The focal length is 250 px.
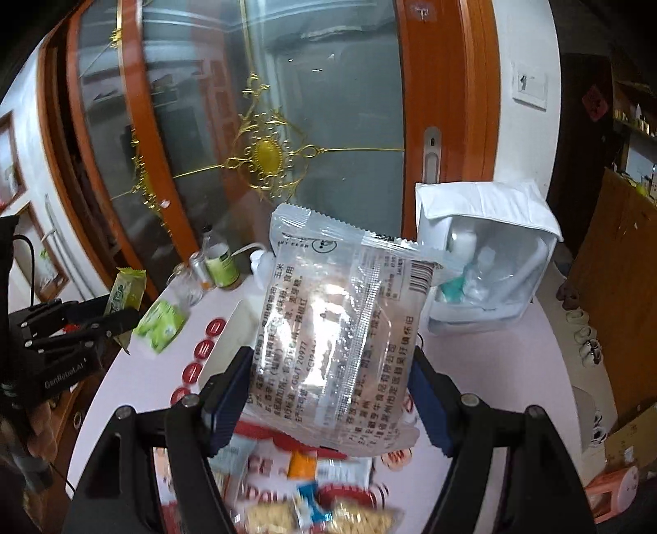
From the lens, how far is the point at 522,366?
391mm

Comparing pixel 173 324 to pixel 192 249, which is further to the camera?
pixel 192 249

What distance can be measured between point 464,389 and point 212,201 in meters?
0.737

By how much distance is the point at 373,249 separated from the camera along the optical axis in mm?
105

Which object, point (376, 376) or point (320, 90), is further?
point (320, 90)

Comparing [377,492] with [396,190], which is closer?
[377,492]

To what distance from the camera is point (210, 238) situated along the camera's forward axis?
22.69 inches

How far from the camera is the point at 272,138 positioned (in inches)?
18.23

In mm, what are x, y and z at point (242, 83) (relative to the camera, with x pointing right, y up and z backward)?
(-183, 419, -379)

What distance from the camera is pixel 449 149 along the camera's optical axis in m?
0.398

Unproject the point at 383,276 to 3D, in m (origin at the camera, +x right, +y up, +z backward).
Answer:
(0.022, 0.002, -0.101)

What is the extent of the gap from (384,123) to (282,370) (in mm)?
486

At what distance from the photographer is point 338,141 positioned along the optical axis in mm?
456

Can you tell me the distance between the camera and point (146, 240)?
0.793 meters

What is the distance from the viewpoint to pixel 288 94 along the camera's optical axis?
395 mm

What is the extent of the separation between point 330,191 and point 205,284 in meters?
0.439

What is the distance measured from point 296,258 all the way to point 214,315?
1.893 ft

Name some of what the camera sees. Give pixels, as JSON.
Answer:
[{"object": "large clear packet", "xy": [341, 329]}]
